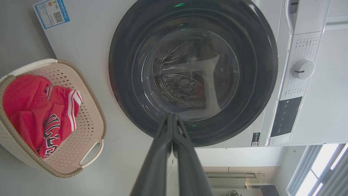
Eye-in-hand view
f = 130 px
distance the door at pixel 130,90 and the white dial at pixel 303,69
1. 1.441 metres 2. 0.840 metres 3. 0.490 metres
3.

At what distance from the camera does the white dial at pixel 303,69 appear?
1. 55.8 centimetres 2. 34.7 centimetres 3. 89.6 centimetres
2.

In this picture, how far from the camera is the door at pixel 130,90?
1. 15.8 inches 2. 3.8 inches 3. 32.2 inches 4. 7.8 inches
1.

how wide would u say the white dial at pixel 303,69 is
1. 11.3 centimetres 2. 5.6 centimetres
2.

